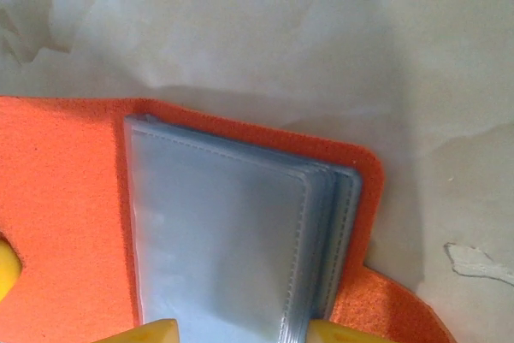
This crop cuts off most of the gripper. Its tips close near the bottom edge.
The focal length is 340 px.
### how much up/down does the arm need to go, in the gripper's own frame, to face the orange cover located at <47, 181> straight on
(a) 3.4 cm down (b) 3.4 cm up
b

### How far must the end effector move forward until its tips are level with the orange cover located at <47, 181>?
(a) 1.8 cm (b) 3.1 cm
b

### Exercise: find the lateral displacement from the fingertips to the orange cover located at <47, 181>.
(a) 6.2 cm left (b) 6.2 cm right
a

